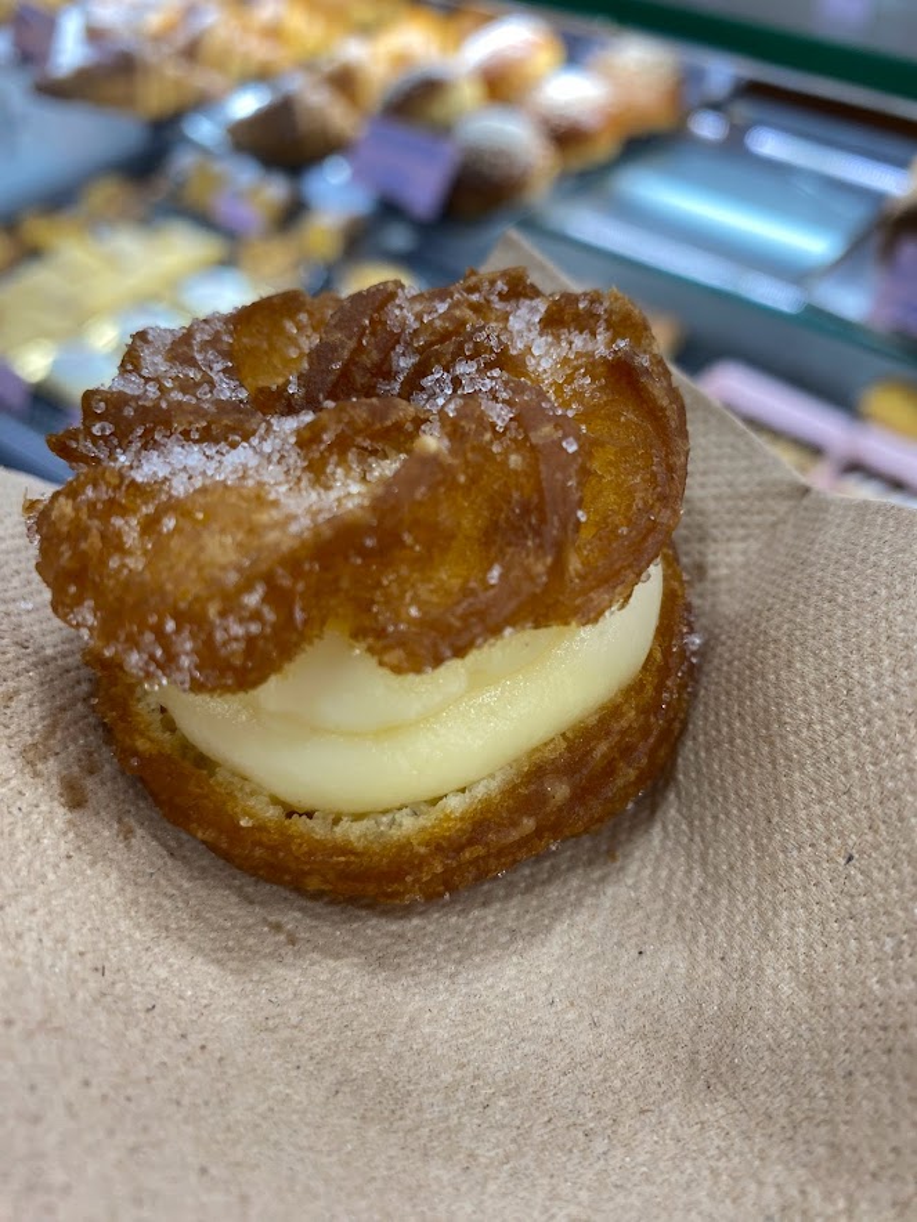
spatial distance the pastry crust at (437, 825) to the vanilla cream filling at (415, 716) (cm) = 1.1
